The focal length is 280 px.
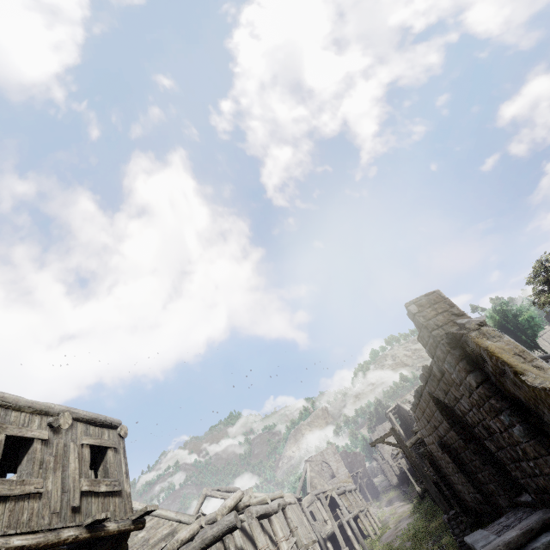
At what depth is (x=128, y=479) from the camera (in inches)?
339

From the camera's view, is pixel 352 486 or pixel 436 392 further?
pixel 352 486

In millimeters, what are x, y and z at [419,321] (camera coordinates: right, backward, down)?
(4772, -9062, 1543)

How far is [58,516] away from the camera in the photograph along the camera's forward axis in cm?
634

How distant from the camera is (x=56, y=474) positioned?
269 inches

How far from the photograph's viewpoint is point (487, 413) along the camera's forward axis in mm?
7957

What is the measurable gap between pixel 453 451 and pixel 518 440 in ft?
25.0

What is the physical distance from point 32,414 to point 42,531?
262cm

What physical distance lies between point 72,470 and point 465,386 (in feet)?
37.0

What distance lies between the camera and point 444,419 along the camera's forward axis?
12.1 m

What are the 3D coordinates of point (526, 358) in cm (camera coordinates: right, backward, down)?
(609, -666, 203)

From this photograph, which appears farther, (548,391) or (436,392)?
(436,392)

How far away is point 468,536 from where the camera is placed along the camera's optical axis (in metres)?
9.93

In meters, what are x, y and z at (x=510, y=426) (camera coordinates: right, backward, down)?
(6.18, -7.21, 3.98)

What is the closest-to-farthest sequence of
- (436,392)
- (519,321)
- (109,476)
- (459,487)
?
(109,476)
(436,392)
(459,487)
(519,321)

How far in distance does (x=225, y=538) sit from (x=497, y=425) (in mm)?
10350

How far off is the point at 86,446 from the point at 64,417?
106 cm

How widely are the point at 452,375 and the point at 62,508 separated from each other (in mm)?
11192

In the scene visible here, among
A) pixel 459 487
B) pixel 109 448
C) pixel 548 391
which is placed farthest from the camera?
pixel 459 487

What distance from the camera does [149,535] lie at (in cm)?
1345

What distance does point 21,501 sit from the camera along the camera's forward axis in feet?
19.4

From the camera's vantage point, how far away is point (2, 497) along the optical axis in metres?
5.66

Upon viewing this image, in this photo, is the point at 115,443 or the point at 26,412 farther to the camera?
the point at 115,443
